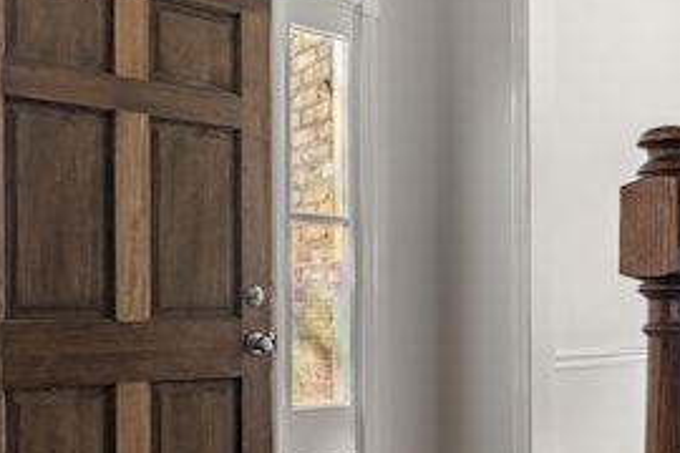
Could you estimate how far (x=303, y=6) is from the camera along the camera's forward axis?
9.51 feet

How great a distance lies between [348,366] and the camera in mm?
2911

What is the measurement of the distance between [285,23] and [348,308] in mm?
919

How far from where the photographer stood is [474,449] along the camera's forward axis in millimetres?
3017

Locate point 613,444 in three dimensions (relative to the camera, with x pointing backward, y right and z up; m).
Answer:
(-3.30, 1.00, -0.80)

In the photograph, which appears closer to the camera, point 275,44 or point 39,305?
point 39,305

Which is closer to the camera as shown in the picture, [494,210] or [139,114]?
[139,114]

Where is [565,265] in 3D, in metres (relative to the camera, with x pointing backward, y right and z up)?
(-3.24, 0.79, -0.14)

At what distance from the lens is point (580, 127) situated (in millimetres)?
3330

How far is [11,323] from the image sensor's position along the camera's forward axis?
7.38 feet

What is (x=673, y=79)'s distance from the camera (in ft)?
12.2

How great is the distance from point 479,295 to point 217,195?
37.7 inches

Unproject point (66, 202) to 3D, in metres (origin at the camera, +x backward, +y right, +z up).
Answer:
(-2.39, -0.73, 0.06)

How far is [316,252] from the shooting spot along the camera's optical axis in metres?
2.91

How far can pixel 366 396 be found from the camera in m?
2.91

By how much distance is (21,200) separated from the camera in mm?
2308

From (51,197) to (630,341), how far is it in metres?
2.18

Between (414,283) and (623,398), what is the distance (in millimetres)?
938

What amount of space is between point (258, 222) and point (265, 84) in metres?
0.43

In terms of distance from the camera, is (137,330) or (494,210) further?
(494,210)

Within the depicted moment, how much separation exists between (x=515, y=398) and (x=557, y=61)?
122cm
